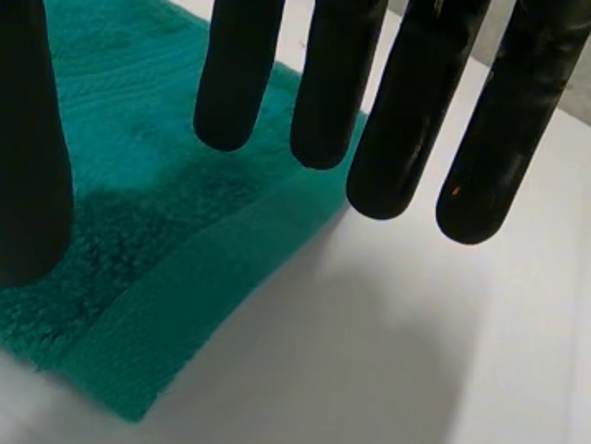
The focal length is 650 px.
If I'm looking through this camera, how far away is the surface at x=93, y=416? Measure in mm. 119 millimeters
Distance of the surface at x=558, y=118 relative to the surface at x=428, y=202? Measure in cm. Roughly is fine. 31 centimeters
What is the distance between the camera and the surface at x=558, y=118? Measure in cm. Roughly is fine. 53 centimeters
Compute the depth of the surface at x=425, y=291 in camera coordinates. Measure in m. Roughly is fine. 0.21 meters
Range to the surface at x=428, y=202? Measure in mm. 273 millimeters
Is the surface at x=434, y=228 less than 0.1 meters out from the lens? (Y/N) N
